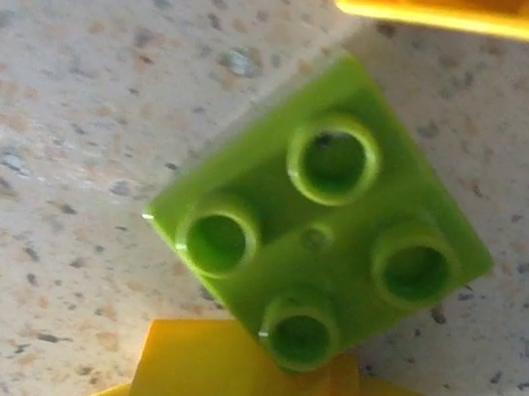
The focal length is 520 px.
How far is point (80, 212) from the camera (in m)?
0.089
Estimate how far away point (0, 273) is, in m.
0.095
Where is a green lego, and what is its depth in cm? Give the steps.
Pixel: (318, 225)
Edges: (226, 307), (421, 156)
Span in pixels = √((421 - 226)² + (307 - 156)²) = 247 px
Physical span ≈ 3.0 cm
Depth = focal length · physical span / span in pixels = 520 · 3.0 / 247 = 6.3 cm
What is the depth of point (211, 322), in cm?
9.2
